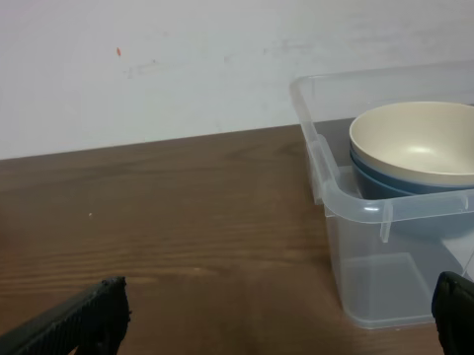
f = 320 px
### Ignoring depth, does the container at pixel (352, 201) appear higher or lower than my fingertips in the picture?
higher

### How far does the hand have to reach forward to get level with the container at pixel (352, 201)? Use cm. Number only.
8.5

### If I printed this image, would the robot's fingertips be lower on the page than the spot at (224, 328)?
no

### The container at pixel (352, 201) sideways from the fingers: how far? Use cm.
right by 4.4

